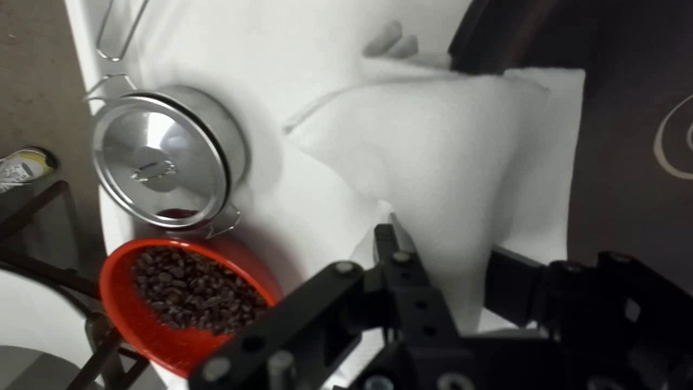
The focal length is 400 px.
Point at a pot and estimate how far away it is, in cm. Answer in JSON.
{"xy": [169, 148], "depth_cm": 26.5}
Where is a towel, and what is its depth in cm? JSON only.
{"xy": [448, 144], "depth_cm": 12.8}
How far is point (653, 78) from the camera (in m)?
0.211
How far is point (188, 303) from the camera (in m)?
0.356
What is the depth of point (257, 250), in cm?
34.8
